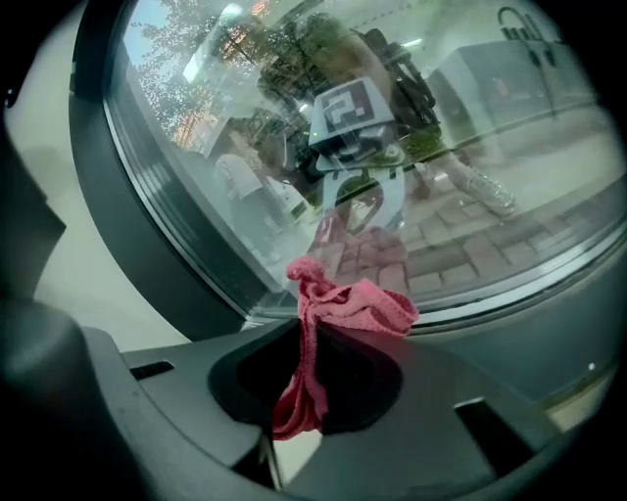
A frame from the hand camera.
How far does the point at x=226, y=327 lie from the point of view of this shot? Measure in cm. ~24.1 cm
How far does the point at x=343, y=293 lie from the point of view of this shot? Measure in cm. ~10.2 cm
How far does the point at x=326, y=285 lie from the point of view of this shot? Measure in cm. ~10.8 cm
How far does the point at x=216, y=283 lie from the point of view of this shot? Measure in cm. ~25.0 cm
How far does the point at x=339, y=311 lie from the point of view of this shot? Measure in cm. ~9.7 cm
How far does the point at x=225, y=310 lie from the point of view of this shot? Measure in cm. ~24.9 cm
